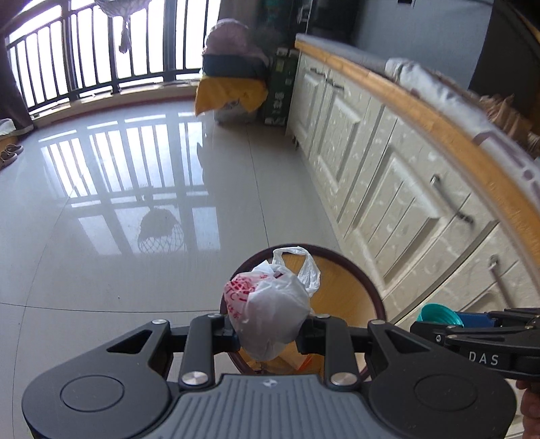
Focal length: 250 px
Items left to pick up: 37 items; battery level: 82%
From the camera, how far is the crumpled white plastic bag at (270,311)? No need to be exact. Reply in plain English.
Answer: It's 10 cm away.
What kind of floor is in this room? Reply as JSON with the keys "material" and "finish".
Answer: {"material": "tile", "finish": "glossy"}
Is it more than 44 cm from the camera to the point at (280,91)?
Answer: yes
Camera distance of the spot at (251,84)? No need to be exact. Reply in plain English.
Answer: 101 cm from the camera.
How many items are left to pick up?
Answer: There are 37 items left to pick up.
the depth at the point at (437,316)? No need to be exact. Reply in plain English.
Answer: 19 cm, roughly.
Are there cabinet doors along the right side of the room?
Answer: Yes, there are.
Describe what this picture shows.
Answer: A black two-fingered gripper holds a crumpled white plastic bag above a round, dark-rimmed container on a shiny floor, with cream cabinets to the right and a railing in the background.
